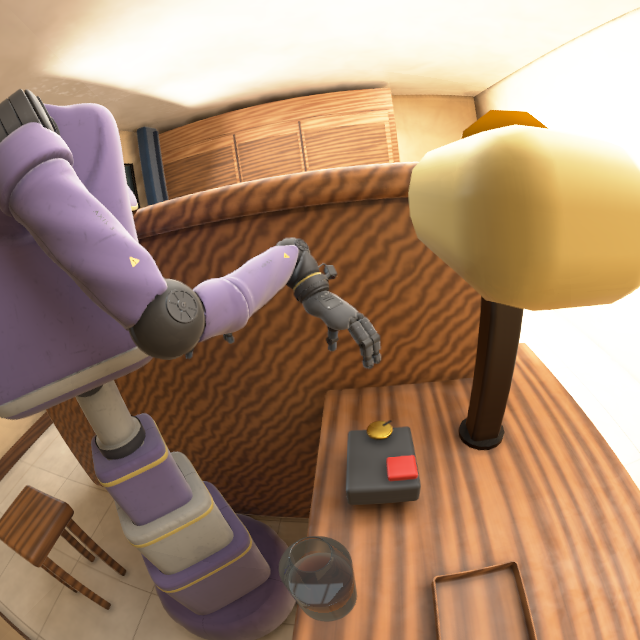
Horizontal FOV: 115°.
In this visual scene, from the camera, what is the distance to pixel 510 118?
0.08m

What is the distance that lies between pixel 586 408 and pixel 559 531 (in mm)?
1715

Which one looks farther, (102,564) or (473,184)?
(102,564)

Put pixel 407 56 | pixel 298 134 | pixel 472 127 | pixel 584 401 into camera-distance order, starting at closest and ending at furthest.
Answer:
1. pixel 472 127
2. pixel 584 401
3. pixel 407 56
4. pixel 298 134

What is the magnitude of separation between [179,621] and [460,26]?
3827mm

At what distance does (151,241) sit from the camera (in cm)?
75.8

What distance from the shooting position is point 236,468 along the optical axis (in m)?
1.08

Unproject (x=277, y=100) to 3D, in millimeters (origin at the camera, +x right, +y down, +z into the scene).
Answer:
(-568, -2936, 3562)

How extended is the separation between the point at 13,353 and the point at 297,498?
1.11 metres

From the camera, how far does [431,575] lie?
370mm

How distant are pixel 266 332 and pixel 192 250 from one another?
0.29 metres

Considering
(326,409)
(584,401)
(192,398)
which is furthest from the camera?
(584,401)

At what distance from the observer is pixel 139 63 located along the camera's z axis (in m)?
1.63

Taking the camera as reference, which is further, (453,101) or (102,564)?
(453,101)

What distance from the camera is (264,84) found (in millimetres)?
2865

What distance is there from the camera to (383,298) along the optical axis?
76.8 centimetres

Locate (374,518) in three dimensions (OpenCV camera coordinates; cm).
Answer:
(9.9, 35.9, 49.7)

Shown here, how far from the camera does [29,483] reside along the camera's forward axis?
135.8 cm

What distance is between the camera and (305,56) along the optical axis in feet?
7.39

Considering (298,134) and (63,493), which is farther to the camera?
(298,134)

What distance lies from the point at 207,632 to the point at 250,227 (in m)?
1.27

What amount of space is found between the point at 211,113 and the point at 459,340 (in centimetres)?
437.9

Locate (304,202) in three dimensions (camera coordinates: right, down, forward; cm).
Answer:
(-3.4, -25.8, 67.1)
